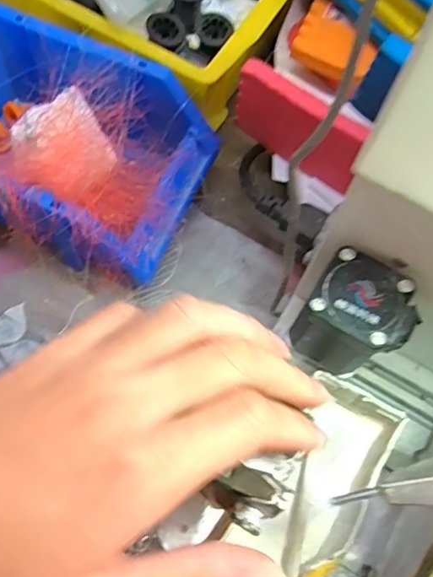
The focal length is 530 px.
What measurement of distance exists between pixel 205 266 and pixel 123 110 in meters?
0.115

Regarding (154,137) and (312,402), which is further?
(154,137)

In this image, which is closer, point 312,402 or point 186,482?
point 186,482

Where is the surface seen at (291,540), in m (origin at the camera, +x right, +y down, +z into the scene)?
(0.040, 0.136, 0.275)

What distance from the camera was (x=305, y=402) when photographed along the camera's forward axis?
196 mm

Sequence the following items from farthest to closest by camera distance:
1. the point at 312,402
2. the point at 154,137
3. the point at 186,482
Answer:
the point at 154,137, the point at 312,402, the point at 186,482

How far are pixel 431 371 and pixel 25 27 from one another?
34.3 cm

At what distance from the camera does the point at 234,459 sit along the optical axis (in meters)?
0.158

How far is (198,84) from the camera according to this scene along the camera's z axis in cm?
35.4

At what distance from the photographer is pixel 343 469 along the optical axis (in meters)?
0.301

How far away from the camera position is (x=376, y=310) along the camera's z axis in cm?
25.0

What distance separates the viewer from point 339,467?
300 mm

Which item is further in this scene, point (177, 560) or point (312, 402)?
point (312, 402)

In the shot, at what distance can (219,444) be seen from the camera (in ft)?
0.506

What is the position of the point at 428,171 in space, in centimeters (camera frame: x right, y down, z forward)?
(6.2, -3.4, 16.3)

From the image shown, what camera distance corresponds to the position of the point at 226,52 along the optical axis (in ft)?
1.196

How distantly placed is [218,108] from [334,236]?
190mm

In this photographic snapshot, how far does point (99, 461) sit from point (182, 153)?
0.254 m

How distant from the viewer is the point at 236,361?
0.178 metres

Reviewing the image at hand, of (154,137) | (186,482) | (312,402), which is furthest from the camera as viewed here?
(154,137)

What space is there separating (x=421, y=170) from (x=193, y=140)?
0.729ft

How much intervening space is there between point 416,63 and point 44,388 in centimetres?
14.2

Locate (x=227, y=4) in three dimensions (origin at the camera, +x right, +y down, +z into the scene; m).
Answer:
(0.007, -0.212, 0.420)
